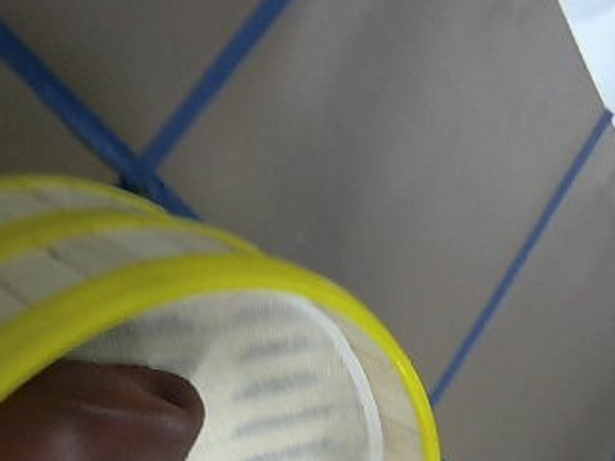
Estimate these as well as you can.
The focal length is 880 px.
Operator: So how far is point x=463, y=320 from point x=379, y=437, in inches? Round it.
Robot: 8 in
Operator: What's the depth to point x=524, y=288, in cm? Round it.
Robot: 55 cm
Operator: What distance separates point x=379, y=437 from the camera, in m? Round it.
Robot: 0.33 m
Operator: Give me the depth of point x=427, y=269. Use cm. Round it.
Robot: 48 cm
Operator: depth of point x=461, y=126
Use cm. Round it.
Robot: 48 cm
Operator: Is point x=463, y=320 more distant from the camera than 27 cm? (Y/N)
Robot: Y
